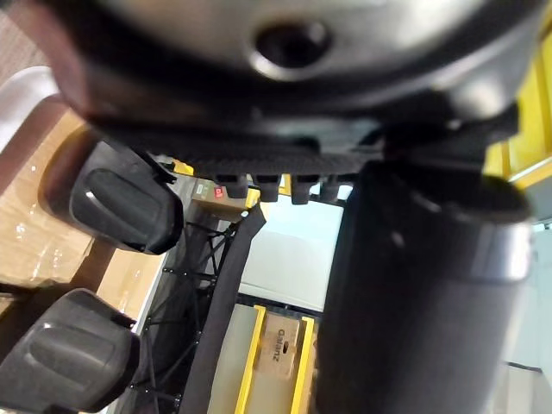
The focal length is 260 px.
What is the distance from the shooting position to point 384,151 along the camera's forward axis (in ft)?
0.183

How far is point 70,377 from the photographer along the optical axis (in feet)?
1.157

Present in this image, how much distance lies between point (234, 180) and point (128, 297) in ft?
1.731

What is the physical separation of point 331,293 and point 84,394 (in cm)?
50.9

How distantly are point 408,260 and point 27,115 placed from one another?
418 mm

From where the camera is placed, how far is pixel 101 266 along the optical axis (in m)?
0.439

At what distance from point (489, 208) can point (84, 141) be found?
41.1cm

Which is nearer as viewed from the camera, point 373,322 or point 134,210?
point 373,322

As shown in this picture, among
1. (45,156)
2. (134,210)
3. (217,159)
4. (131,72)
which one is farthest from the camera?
(134,210)

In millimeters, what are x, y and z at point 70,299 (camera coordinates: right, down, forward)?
(-289, 94, 339)

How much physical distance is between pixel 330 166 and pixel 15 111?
15.21 inches

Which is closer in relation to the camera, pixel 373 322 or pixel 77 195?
pixel 373 322

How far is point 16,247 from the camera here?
0.294 m

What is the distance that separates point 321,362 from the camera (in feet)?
0.215

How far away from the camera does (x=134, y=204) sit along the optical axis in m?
0.428

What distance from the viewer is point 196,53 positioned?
4.0cm

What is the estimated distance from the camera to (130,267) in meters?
0.498

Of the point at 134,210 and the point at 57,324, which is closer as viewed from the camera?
the point at 57,324

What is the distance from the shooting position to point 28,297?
1.038 ft

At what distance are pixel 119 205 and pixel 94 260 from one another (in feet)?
0.387

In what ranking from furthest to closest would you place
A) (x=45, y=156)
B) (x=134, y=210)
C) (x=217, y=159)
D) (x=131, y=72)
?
(x=134, y=210) > (x=45, y=156) > (x=217, y=159) > (x=131, y=72)

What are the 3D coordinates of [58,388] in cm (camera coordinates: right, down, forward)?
(-30.9, 21.1, 34.0)

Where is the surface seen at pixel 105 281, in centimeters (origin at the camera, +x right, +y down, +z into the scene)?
(-31.5, 9.2, 44.3)
